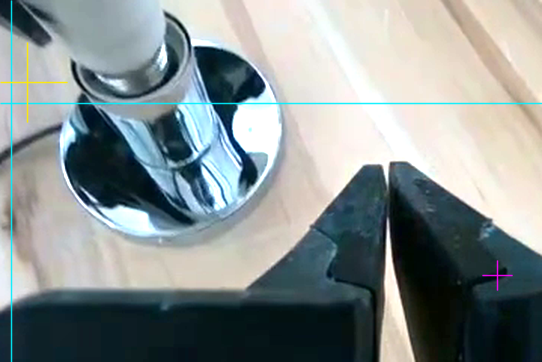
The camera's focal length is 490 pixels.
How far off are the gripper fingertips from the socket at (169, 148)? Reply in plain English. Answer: About 13.2 cm.
